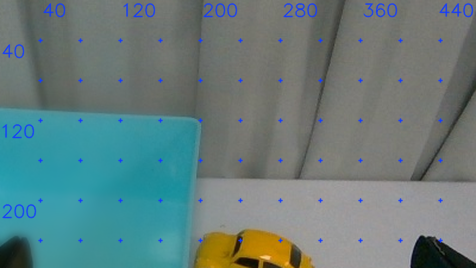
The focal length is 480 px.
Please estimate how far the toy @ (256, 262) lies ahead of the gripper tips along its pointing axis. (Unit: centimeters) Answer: Roughly 21.7cm ahead of the tips.
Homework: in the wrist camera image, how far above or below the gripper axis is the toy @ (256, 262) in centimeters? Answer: 22.0cm down in the tool frame.
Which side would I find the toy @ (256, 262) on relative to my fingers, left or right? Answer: Right, that's it.
